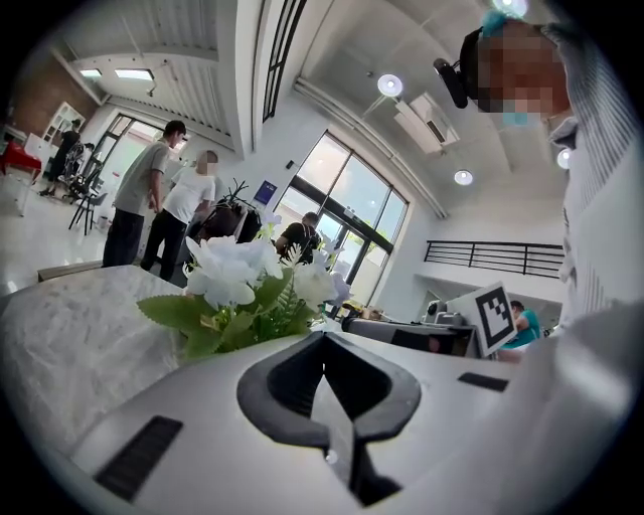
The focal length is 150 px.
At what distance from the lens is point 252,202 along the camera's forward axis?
2.780 m

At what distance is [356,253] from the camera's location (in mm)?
4189

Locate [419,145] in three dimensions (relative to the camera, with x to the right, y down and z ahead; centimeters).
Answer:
(269.0, -305.8, 320.5)

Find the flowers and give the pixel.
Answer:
[248,286]

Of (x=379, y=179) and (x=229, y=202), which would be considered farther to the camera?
(x=379, y=179)

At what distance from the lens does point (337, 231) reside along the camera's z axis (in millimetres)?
3917

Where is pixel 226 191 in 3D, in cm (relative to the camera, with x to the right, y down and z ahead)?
(-186.0, -127.8, 259.3)

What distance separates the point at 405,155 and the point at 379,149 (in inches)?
41.27

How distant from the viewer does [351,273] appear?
414.3 cm

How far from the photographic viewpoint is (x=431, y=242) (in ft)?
15.422

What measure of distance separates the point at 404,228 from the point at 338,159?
9.519ft

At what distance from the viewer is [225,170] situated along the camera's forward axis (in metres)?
2.541

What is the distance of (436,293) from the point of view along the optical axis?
17.124ft

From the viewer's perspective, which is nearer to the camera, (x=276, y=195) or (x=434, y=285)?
(x=276, y=195)

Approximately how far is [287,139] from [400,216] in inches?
160.60

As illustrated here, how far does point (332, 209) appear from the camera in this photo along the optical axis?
373.0 centimetres

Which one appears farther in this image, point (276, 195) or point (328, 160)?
point (328, 160)

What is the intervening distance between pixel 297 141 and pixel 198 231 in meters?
2.877
